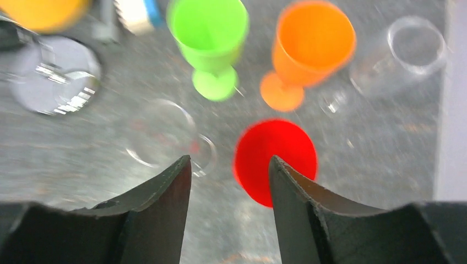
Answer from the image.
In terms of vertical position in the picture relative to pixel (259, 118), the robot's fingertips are further down.
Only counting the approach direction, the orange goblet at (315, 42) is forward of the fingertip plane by 0.195 m.
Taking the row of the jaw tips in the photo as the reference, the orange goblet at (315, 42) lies above it.
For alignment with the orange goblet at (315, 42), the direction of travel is right.
